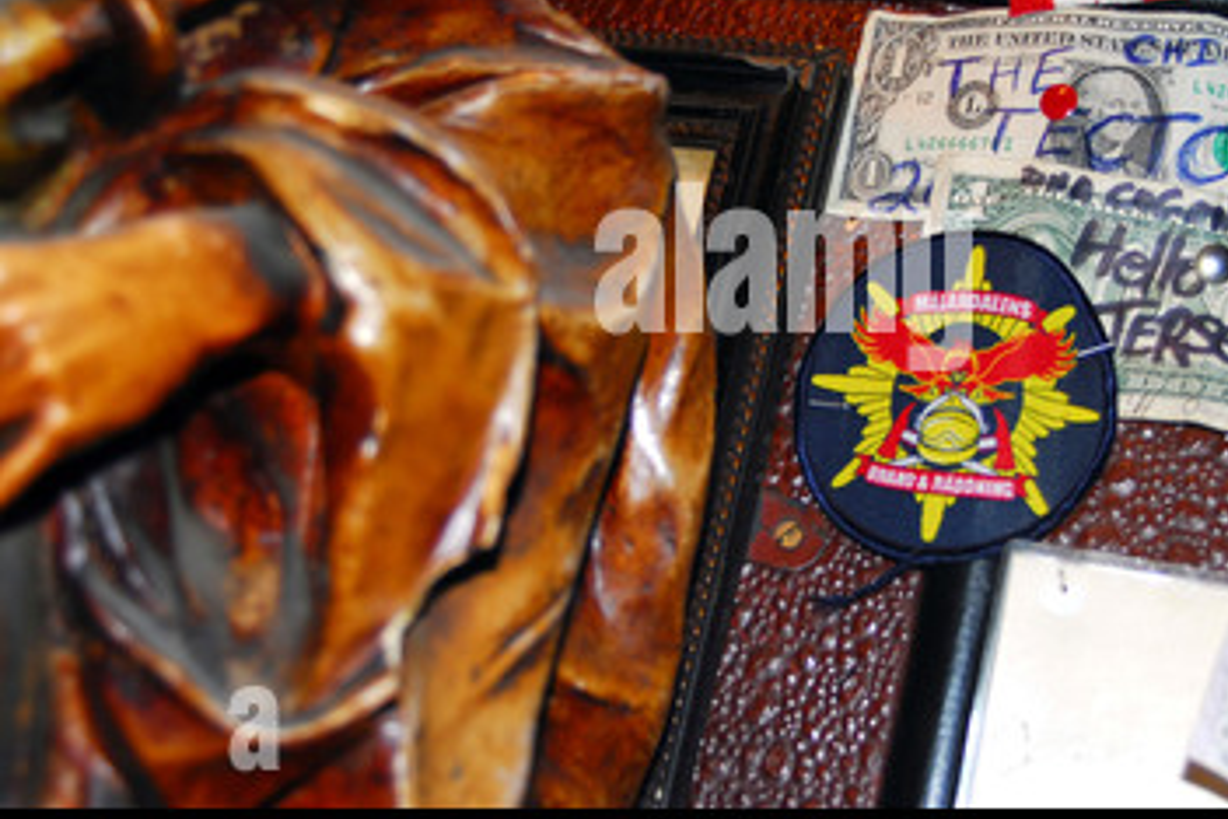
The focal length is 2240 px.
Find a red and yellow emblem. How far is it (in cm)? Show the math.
Position in the image: (956, 393)
Edge pixels: (883, 488), (1030, 299)
Apparent span = sqrt((1030 - 883)^2 + (488 - 299)^2) = 239 px
True span: about 6.3 cm
Depth = focal length * true span / apparent span = 2240 * 6.3 / 239 = 59.0 cm
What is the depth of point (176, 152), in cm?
45.5
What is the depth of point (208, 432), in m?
0.463
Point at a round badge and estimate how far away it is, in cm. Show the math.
Position in the image: (956, 400)
Edge pixels: (851, 533), (1061, 264)
Apparent span = sqrt((1061 - 851)^2 + (533 - 264)^2) = 341 px
True span: about 9.1 cm
Depth = focal length * true span / apparent span = 2240 * 9.1 / 341 = 59.8 cm
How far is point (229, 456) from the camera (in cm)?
46.1
